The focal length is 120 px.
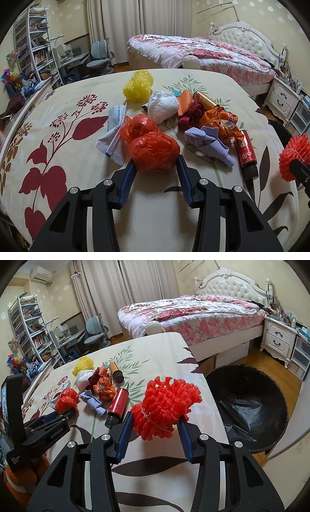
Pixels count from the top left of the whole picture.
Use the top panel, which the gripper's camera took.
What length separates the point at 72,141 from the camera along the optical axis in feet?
0.548

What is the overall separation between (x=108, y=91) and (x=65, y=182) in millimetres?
236

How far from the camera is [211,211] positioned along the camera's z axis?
0.049 m

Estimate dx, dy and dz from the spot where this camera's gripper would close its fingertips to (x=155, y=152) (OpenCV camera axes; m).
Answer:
(0.000, -0.015, -0.025)

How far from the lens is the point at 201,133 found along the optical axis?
125 mm

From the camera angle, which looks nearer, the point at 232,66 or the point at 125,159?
the point at 125,159

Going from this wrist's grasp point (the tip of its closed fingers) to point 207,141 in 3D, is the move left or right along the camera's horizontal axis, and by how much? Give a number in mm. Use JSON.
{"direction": "right", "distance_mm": 59}

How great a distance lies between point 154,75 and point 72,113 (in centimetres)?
24.3

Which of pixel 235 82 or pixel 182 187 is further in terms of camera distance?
pixel 235 82

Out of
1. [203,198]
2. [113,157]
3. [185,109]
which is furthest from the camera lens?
[185,109]

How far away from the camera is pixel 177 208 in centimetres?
10.1

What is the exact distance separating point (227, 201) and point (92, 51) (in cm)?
270.3

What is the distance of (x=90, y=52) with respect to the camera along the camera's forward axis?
1913mm

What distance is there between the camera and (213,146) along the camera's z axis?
0.124 m

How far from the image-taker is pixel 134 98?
21.5 cm

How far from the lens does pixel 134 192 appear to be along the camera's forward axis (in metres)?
0.115

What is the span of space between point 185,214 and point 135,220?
0.168ft

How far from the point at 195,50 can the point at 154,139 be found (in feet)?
2.500

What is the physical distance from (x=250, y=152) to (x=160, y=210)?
13.1cm

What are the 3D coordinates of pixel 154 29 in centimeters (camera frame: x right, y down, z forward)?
(-3.2, -235.3, 204.7)

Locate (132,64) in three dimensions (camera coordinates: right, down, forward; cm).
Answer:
(-39.8, -114.9, 182.4)

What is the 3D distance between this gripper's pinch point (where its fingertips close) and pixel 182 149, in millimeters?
42

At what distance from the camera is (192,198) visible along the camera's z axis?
0.065 m

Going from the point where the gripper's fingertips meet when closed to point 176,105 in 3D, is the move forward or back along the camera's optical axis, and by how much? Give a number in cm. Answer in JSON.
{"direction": "forward", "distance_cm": 3.9}

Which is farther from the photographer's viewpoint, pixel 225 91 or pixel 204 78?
pixel 204 78

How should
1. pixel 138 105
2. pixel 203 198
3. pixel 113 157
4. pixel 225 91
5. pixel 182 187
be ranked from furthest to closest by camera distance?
pixel 225 91 → pixel 138 105 → pixel 113 157 → pixel 182 187 → pixel 203 198

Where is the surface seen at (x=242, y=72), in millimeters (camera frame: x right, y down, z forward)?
(711, -471, 700)
